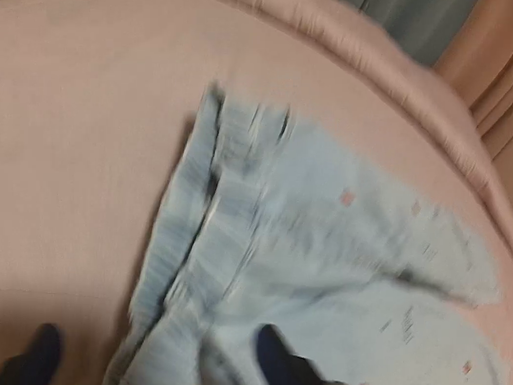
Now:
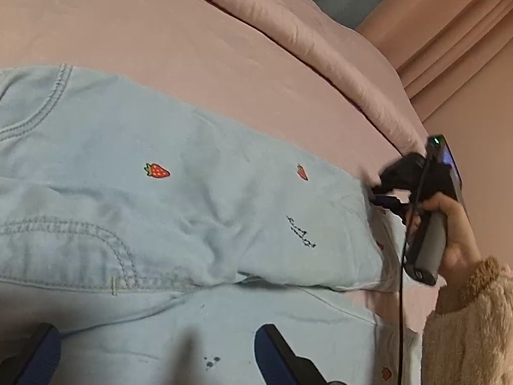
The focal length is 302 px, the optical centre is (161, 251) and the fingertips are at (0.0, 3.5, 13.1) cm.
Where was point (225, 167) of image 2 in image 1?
[382, 197]
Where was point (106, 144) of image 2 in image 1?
[322, 172]
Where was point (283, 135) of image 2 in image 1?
[404, 176]
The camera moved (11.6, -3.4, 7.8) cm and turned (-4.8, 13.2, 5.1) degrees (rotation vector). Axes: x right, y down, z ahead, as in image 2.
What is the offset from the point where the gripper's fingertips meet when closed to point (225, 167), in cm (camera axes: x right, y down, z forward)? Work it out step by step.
Same point in image 1: (382, 197)
Lens distortion: too large to triangulate
Depth ≈ 22.3 cm
Right of the camera ≈ 4.9 cm
Down from the camera ≈ -6.4 cm
From the fingertips = (right, down, depth) - fingertips = (4.9, -6.4, 22.3) - (0.0, 3.5, 13.1) = (4.9, -9.9, 9.2) cm
Would the fingertips close on that exact spot? no
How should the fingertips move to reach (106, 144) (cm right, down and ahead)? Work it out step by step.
Same point in image 1: (322, 172)
Lens distortion: too large to triangulate
Depth ≈ 18.7 cm
Right of the camera ≈ -3.6 cm
Down from the camera ≈ -7.0 cm
From the fingertips = (right, down, depth) - fingertips = (-3.6, -7.0, 18.7) - (0.0, 3.5, 13.1) = (-3.6, -10.5, 5.6) cm
Would the fingertips close on that exact spot? no
